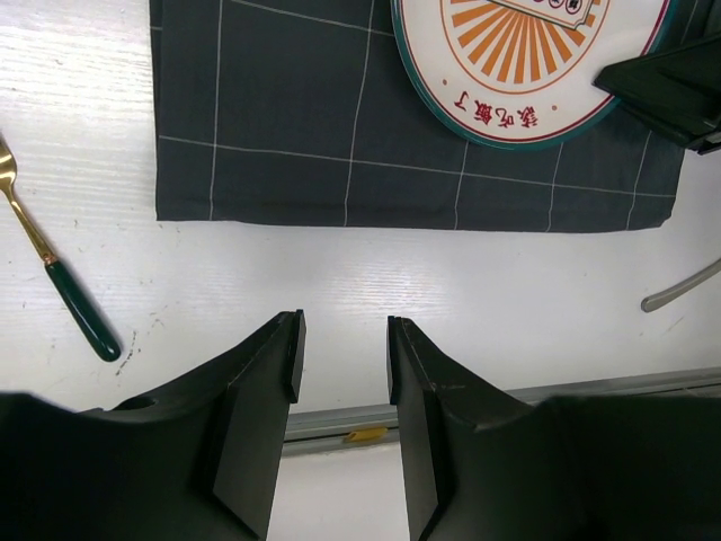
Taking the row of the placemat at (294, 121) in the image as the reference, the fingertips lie below it.
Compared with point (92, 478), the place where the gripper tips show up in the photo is higher.
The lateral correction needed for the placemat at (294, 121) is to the left.
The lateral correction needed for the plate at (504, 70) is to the right.
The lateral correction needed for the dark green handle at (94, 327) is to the left.
